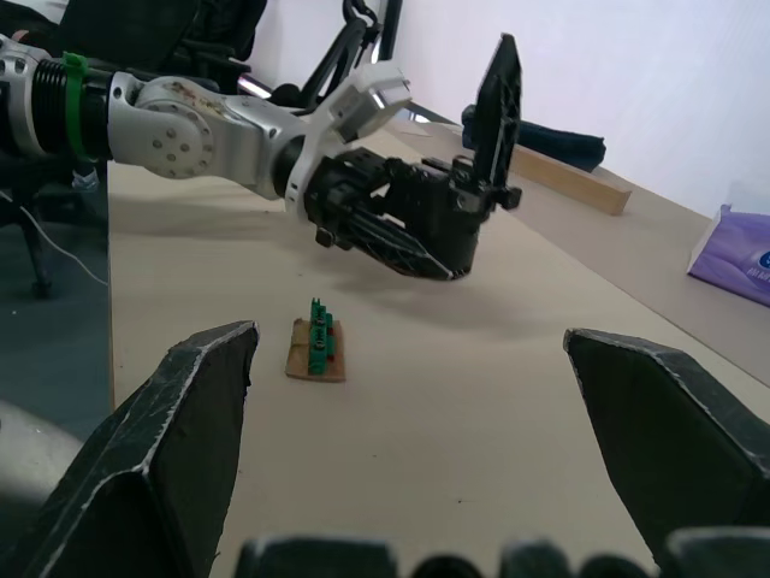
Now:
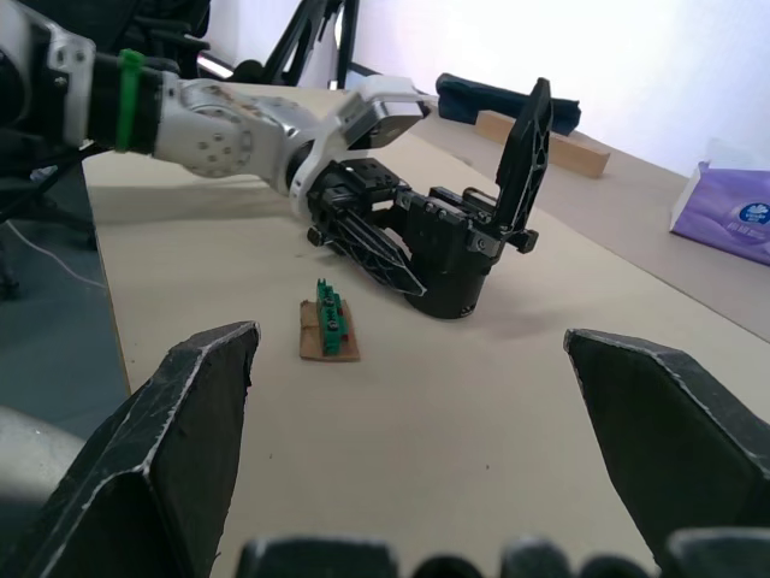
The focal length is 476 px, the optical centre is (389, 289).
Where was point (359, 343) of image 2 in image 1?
[346, 363]
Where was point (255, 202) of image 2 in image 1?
[266, 220]
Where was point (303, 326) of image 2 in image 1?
[293, 344]
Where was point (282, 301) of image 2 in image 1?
[276, 318]
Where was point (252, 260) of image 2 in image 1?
[253, 276]
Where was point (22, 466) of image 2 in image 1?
[19, 462]
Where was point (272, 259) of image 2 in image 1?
[273, 276]
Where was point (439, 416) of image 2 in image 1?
[417, 444]
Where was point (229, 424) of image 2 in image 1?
on the gripper
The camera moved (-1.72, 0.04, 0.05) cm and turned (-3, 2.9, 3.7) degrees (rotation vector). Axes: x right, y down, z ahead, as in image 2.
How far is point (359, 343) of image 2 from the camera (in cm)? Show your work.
In image 1: (346, 363)
Lens distortion: small
Corrected for the turn = (346, 363) rotated by (3, -2.9, -3.7) degrees = (326, 341)
Parallax in x = 326 - 359 = -33 px
Pixels from centre = 326 - 389 = -63 px
Depth = (focal length * move right - pixels from centre * move ahead) / parallax = (476 * (-1.72) - (-63) * 0.05) / (-33) = (-818.72 - (-3.15)) / (-33) = -815.57 / (-33) = 24.7 cm
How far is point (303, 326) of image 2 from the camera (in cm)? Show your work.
In image 1: (293, 344)
Lens distortion: small
Corrected for the turn = (293, 344) rotated by (3, -2.9, -3.7) degrees = (271, 326)
Parallax in x = 271 - 303 = -32 px
Pixels from centre = 271 - 389 = -118 px
Depth = (focal length * move right - pixels from centre * move ahead) / parallax = (476 * (-1.72) - (-118) * 0.05) / (-32) = (-818.72 - (-5.9)) / (-32) = -812.82 / (-32) = 25.4 cm
